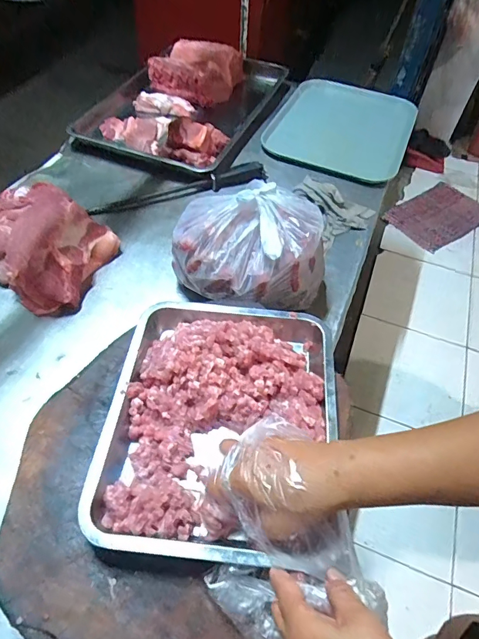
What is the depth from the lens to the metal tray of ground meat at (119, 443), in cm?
47.6
